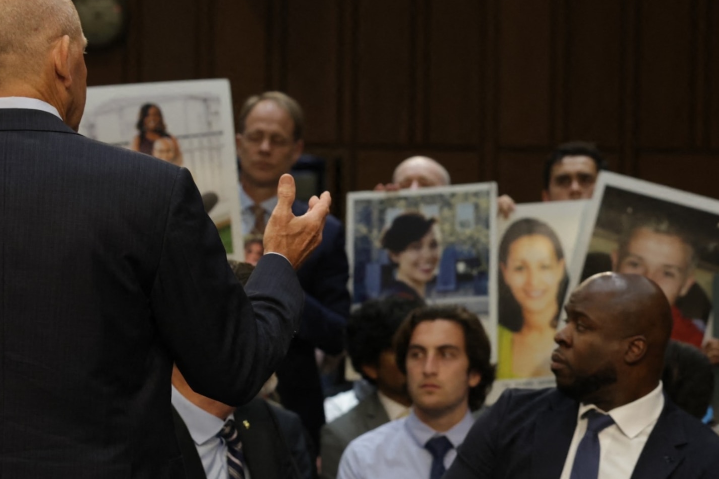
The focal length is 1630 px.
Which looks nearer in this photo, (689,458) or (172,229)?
(172,229)

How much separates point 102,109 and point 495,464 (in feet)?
8.05

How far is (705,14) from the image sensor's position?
9122 millimetres

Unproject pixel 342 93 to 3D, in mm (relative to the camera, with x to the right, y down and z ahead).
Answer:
(-94, -808, 9109)

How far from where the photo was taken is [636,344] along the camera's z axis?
3906mm

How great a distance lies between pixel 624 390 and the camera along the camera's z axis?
154 inches

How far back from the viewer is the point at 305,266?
575cm

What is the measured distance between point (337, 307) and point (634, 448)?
2.06 metres

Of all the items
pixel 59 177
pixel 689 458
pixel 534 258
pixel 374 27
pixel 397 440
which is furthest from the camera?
pixel 374 27

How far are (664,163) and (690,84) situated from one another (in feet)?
1.54

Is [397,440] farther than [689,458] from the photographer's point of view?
Yes

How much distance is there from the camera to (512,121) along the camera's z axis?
907 cm

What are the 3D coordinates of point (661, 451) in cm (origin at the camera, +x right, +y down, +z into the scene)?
(72, 50, 383)

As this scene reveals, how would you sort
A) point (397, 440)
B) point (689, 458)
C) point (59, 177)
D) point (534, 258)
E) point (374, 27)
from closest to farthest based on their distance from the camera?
point (59, 177) → point (689, 458) → point (397, 440) → point (534, 258) → point (374, 27)

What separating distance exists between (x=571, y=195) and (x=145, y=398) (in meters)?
4.05

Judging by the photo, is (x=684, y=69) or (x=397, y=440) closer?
(x=397, y=440)

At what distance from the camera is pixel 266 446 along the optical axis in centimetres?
395

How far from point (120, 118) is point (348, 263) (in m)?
0.95

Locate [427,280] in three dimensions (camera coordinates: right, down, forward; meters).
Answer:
(0.23, 0.14, 5.57)

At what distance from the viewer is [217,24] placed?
359 inches

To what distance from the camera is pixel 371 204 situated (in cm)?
573

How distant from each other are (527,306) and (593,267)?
281 mm

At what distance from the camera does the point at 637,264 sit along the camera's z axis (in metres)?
5.63
